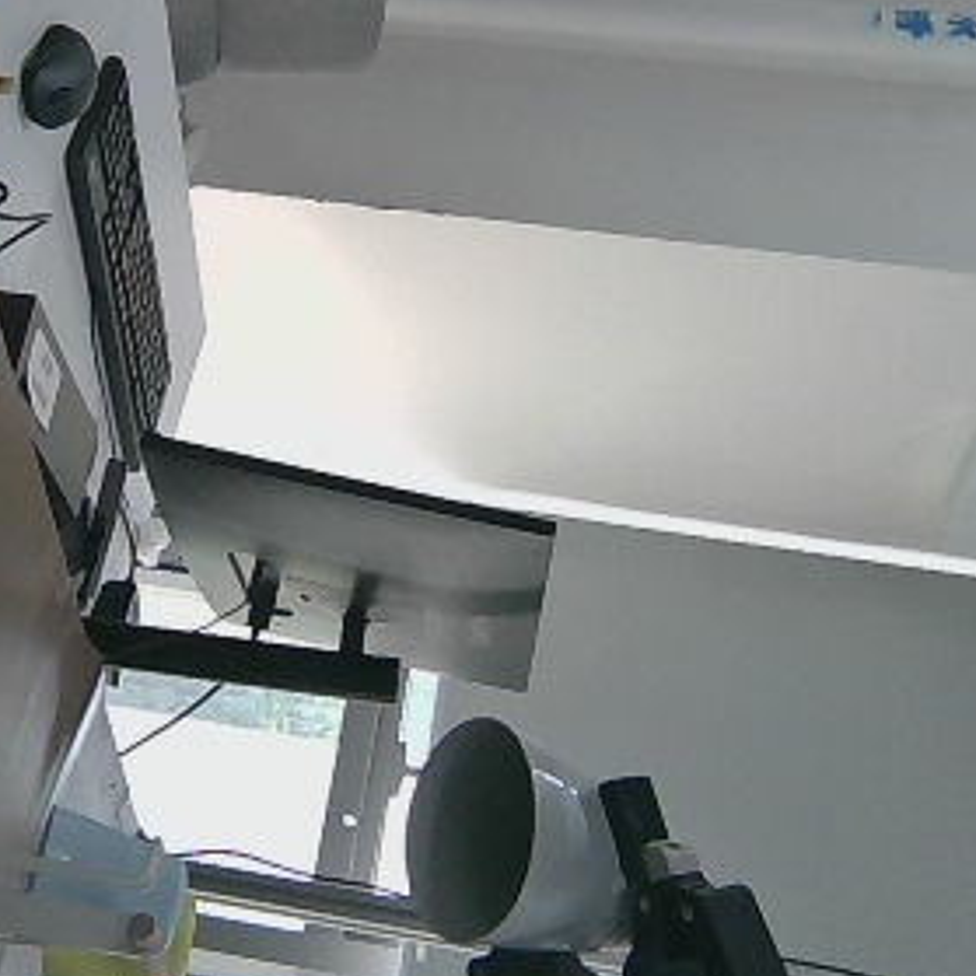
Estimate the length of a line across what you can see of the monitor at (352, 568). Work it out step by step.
Physical span ≈ 31.3 cm
Edge pixels: (168, 529), (541, 609)
Span in the image = √((541 − 168)² + (609 − 529)²) = 381 px
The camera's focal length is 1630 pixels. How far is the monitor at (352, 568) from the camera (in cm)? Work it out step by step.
Distance = focal length × physical span / span in the image = 1630 × 31.3 / 381 = 133.9 cm
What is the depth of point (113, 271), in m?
1.51
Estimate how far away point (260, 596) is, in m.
1.46
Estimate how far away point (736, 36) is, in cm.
255.6
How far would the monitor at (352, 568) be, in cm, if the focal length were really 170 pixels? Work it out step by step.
Distance = focal length × physical span / span in the image = 170 × 31.3 / 381 = 14.0 cm
